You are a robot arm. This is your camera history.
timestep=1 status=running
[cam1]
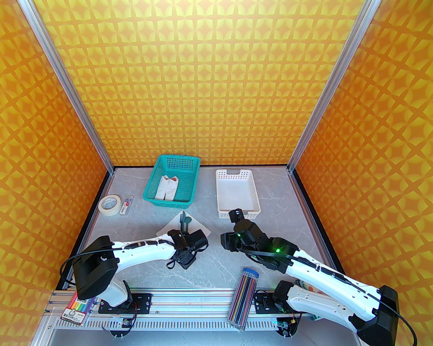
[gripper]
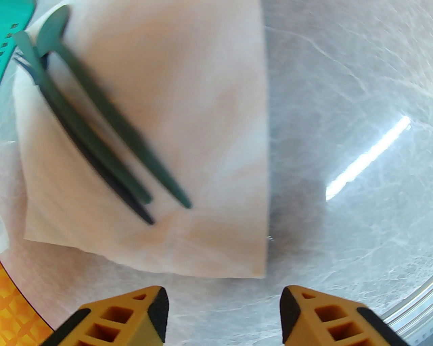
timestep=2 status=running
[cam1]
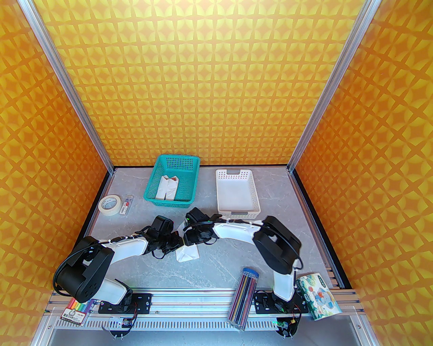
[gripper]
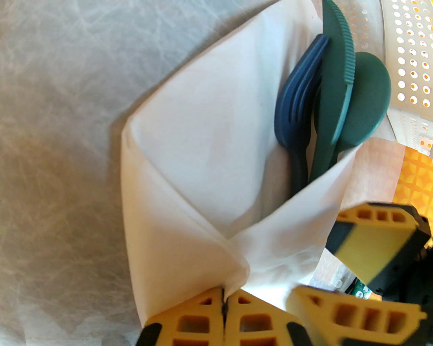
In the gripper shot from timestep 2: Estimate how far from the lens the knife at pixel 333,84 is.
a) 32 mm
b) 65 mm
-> b)
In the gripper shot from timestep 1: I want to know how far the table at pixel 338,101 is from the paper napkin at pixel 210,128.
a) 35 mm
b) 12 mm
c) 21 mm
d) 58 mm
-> d)
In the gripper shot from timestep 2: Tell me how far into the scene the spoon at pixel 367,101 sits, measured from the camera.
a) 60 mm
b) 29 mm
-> a)
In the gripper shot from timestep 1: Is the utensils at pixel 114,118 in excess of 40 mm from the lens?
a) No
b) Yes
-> b)
